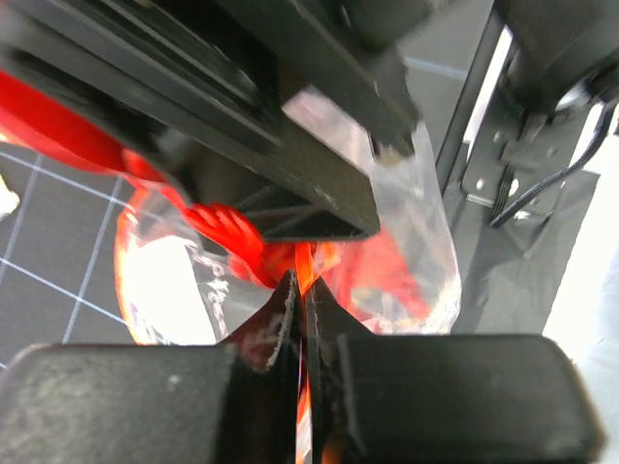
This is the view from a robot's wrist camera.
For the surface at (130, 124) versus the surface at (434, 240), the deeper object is the surface at (434, 240).
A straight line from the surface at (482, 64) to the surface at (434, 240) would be 15.3 centimetres long.
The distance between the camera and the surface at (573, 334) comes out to 28.4 centimetres.
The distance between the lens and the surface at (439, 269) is 30.6 centimetres.
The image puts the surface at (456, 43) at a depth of 32.3 centimetres.
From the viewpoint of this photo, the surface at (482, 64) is 31.6 centimetres away.
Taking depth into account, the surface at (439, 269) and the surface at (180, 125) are 26.9 centimetres apart.
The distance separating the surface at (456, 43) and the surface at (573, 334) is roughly 25.0 centimetres.
